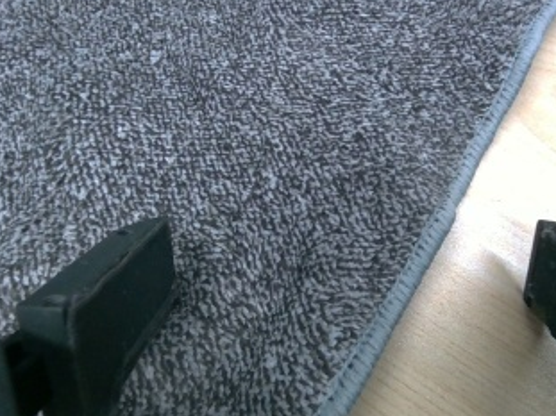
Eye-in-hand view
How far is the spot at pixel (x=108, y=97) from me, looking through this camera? 4.7 inches
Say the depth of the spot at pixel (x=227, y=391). 3.2 inches
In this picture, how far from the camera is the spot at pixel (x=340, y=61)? 4.6 inches
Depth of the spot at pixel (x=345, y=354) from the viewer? 3.2 inches
